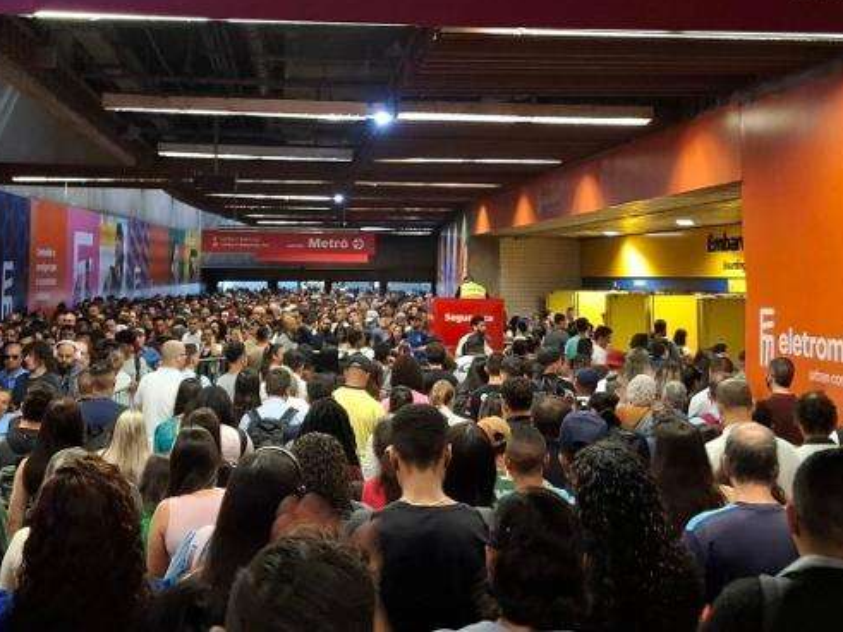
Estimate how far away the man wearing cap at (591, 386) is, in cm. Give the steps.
Edges: (587, 366), (587, 406)
True size ≈ 30.4 cm
Apparent size = 406 - 366 = 40 px
Focal length ≈ 1050 px
Depth = focal length · true size / apparent size = 1050 · 30.4 / 40 = 798.0 cm
